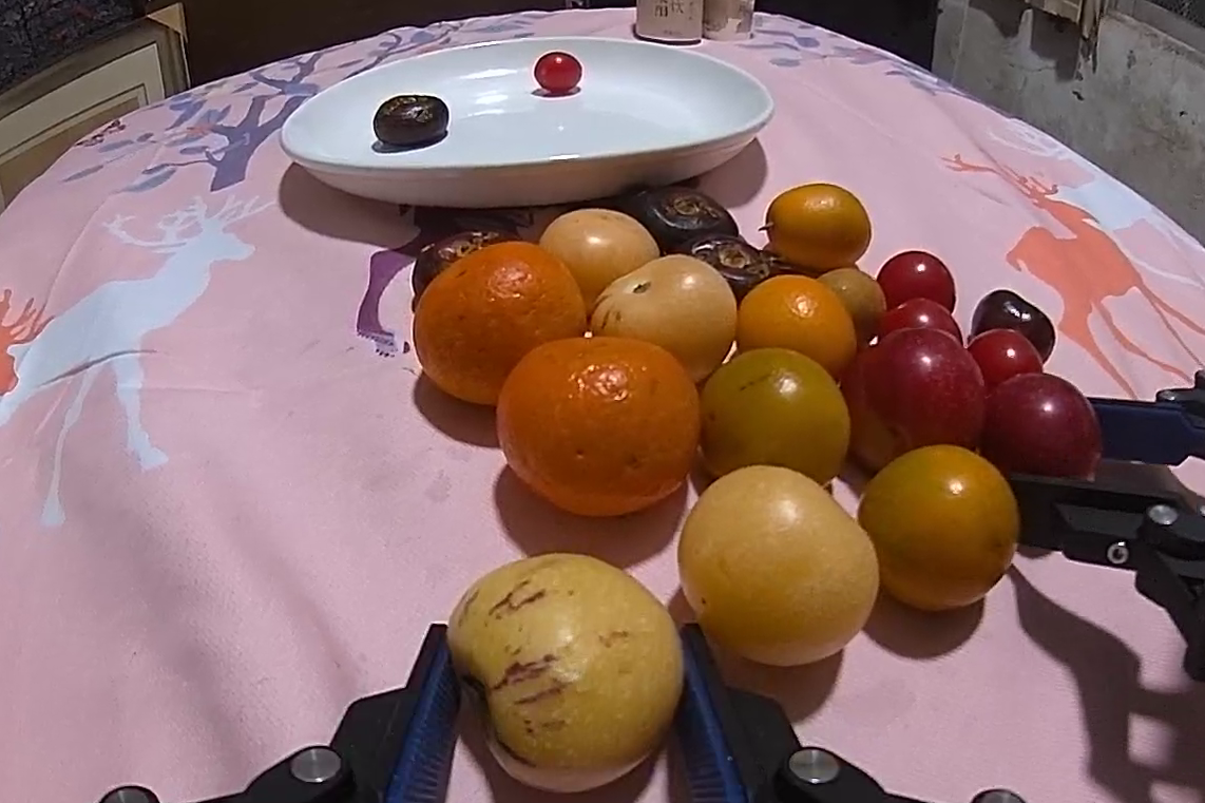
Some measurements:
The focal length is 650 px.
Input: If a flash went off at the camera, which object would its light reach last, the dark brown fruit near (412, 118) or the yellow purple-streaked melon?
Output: the dark brown fruit
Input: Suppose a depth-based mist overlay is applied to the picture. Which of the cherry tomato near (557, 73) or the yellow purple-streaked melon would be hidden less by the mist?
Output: the yellow purple-streaked melon
